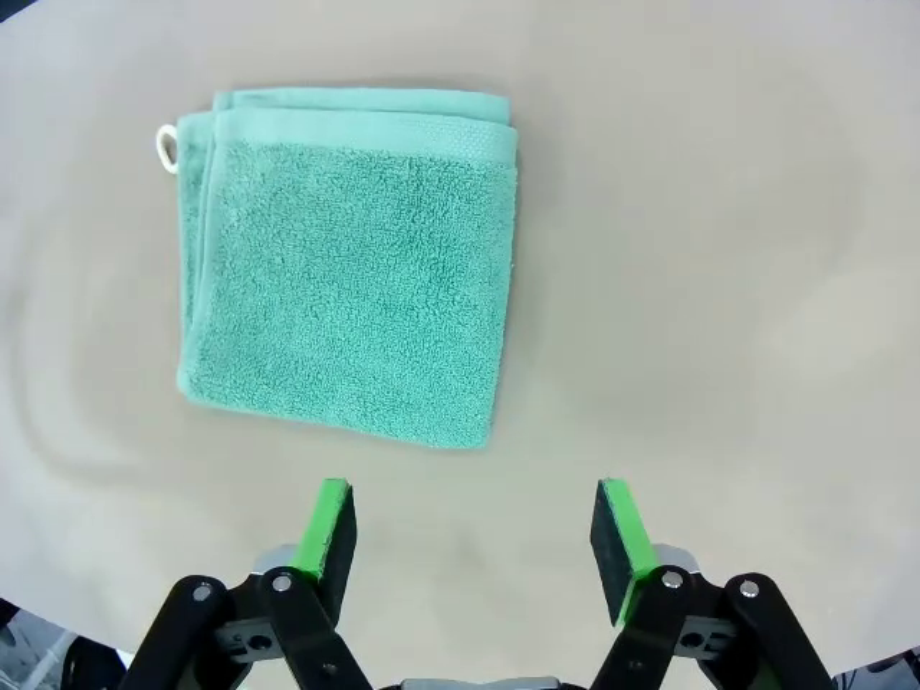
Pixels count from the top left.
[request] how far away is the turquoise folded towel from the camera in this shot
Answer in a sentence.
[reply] Its depth is about 26.5cm.
